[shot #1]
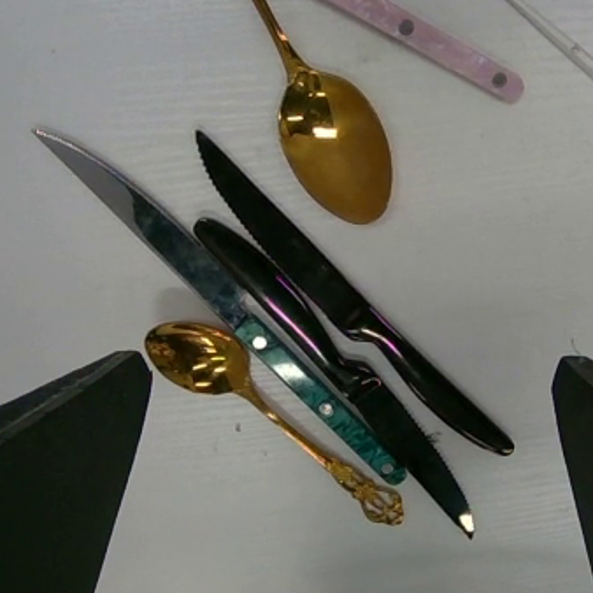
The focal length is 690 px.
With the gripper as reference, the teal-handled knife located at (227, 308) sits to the left.
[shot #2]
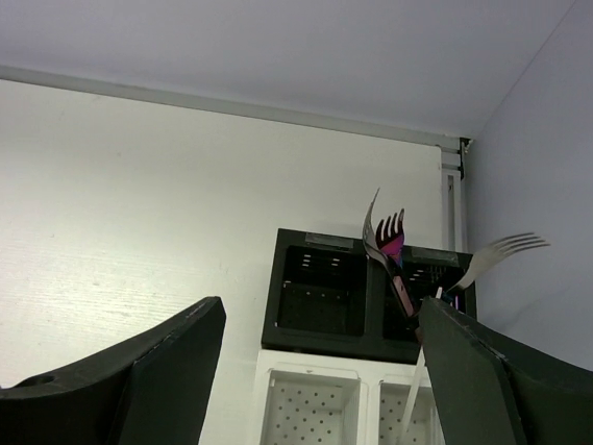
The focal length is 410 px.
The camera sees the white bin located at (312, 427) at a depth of 0.413 m.
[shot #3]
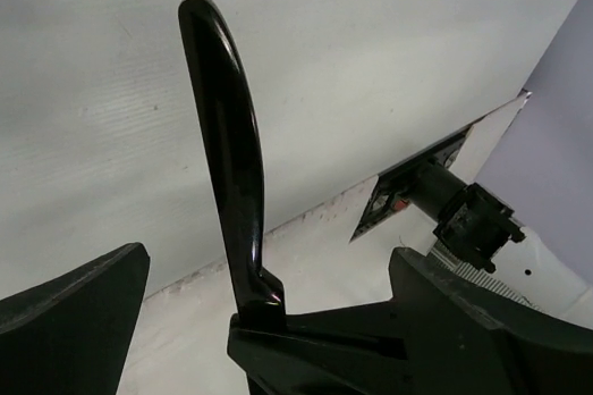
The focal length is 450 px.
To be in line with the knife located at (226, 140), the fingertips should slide 0.009 m to the left.
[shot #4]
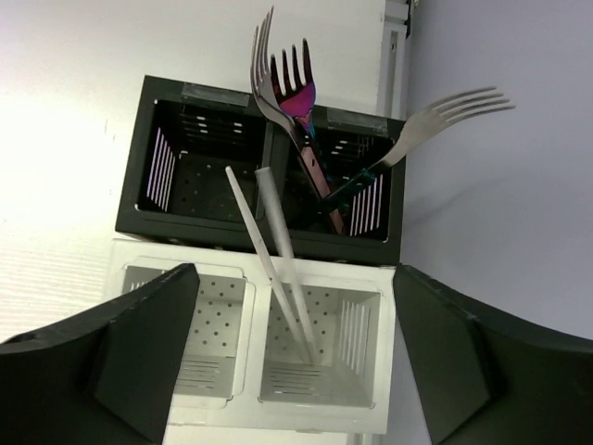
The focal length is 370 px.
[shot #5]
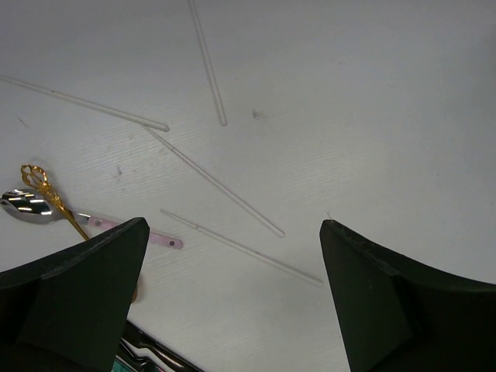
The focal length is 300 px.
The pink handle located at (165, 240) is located 0.252 m from the end effector's fingertips.
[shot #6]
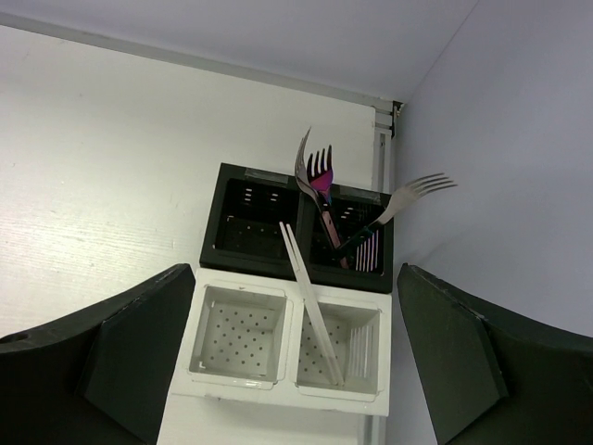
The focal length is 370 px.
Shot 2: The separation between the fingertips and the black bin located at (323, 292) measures 0.322 m.
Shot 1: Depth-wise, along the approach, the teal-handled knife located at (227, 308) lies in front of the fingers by 0.112 m.
